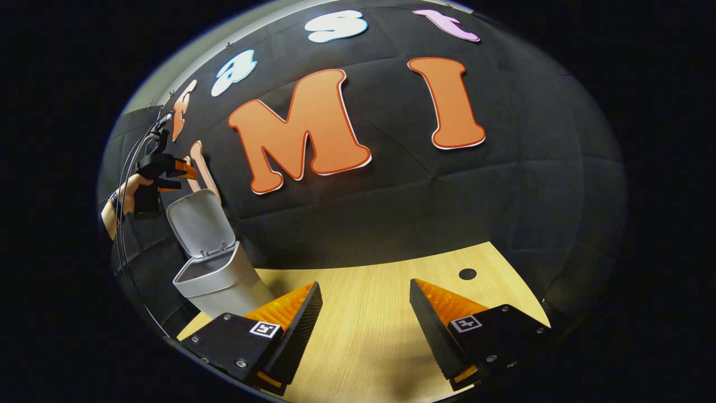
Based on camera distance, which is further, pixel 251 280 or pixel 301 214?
pixel 301 214

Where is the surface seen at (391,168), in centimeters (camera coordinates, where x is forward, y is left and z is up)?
(44.1, -8.4, 10.8)

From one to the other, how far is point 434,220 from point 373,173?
0.794 feet

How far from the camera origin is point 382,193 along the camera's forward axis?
476mm

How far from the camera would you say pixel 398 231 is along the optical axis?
531 mm

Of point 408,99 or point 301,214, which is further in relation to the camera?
point 301,214

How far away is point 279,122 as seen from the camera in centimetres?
39.8

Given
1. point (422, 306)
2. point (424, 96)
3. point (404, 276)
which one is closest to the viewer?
point (422, 306)

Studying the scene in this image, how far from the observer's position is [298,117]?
39.0 centimetres

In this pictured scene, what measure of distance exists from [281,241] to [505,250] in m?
0.876

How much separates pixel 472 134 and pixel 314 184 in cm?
45.9

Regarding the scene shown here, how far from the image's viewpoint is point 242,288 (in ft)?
1.091

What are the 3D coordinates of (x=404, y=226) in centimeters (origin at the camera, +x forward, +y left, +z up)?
(52.1, -13.7, -6.9)

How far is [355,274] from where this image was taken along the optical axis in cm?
58.4

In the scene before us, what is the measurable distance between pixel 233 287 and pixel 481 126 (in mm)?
782

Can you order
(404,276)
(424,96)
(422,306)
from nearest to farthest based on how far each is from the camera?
(422,306) → (424,96) → (404,276)

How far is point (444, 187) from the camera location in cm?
45.1

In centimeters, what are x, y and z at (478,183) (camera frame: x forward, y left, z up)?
(43.0, -34.5, 7.5)

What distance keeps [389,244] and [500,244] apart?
17.54 inches

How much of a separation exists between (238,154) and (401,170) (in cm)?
50.5

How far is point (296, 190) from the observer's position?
0.495 meters

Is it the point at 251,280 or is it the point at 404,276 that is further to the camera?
the point at 404,276

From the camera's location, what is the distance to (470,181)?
0.431 m
